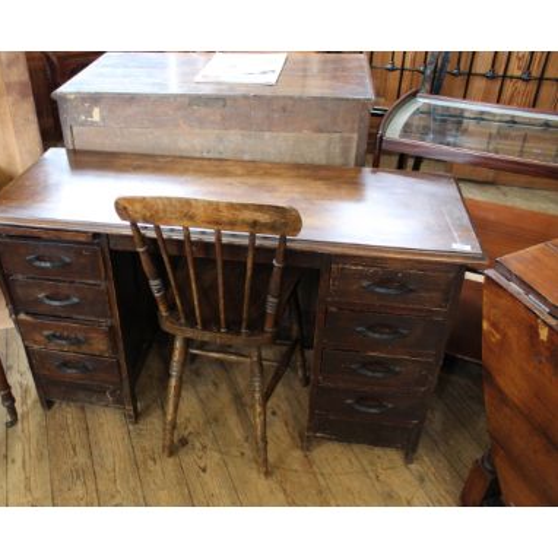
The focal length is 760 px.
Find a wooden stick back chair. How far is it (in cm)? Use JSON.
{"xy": [227, 311], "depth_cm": 213.7}
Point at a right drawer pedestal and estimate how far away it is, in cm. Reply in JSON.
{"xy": [379, 349], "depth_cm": 205.6}
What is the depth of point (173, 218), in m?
1.825
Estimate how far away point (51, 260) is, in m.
2.089
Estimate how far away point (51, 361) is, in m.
2.339
